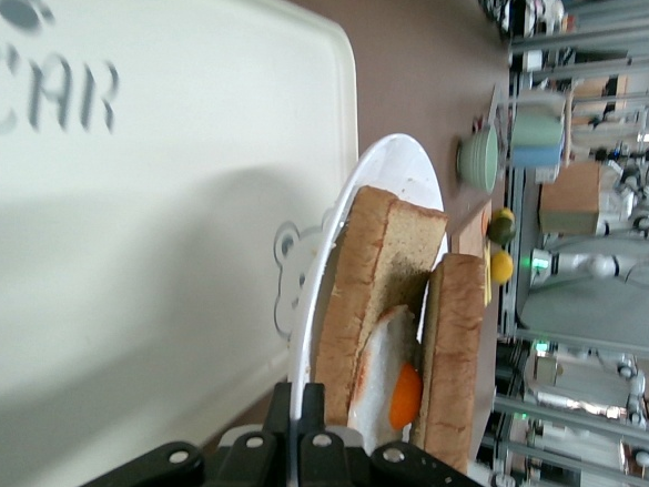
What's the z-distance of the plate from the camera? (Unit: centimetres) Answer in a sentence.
The plate has a depth from the camera of 21.8 cm.
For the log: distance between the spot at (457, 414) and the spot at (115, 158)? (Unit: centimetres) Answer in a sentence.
The straight-line distance between the spot at (457, 414) and the spot at (115, 158) is 19.6 cm.
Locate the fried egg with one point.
(405, 394)
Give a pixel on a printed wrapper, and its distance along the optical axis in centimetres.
The camera can't see the printed wrapper from here.
